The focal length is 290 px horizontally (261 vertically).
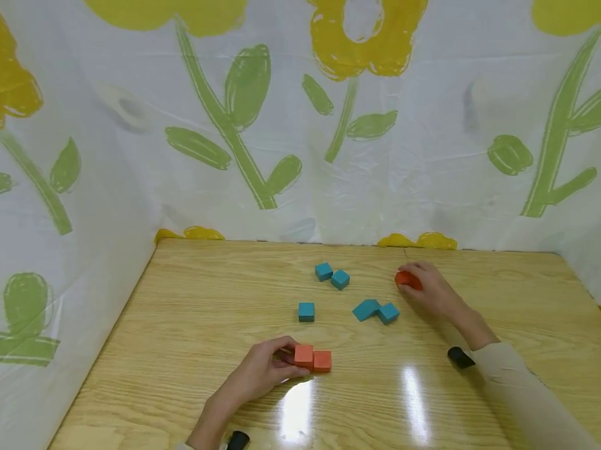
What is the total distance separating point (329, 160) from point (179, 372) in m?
0.495

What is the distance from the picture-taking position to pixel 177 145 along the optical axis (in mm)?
560

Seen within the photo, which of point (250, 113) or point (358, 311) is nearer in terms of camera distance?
point (250, 113)

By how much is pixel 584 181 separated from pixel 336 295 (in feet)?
1.826

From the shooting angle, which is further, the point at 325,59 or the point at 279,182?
the point at 279,182

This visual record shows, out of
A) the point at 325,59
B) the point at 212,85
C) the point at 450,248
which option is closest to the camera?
the point at 325,59

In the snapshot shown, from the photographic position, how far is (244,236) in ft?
2.425

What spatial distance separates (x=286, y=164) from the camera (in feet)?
1.898

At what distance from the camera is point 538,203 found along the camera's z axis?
22.99 inches

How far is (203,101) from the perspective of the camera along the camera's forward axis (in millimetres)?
495

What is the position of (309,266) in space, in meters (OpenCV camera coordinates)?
(0.022, 0.107, 0.674)

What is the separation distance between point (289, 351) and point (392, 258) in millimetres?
328

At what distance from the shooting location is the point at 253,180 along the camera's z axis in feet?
1.974

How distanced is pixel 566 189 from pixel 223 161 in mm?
686

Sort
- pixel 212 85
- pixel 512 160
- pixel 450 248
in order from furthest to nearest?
pixel 450 248
pixel 512 160
pixel 212 85

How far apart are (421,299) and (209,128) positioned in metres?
0.534

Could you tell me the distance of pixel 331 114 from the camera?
482mm

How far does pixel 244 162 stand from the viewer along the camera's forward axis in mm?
567

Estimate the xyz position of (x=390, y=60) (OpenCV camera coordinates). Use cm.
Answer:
(12.7, -25.6, 40.4)

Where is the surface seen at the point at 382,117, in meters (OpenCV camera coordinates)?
(0.133, -0.193, 0.467)

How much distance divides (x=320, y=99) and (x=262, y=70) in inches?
3.93

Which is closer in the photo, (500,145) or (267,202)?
(500,145)

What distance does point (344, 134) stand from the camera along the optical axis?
0.496m
